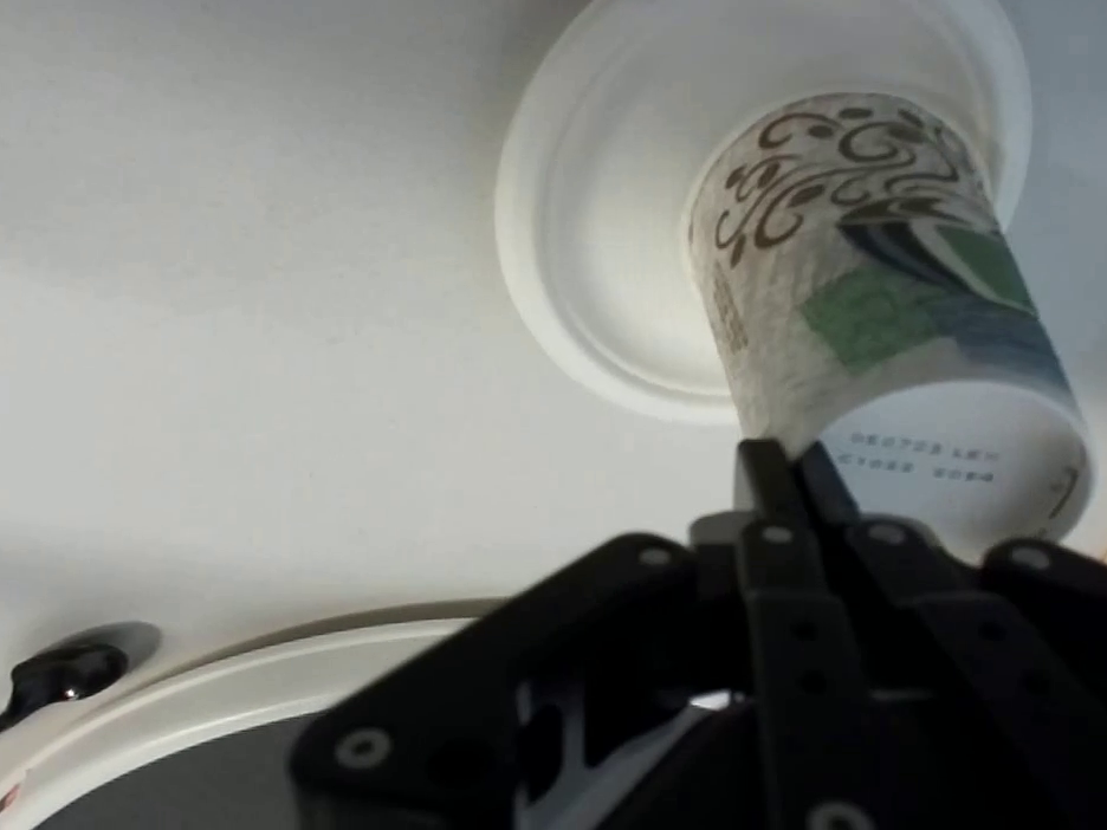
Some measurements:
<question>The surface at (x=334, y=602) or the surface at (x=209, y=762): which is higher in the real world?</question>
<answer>the surface at (x=209, y=762)</answer>
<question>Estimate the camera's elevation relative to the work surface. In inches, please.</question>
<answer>8.8 inches</answer>
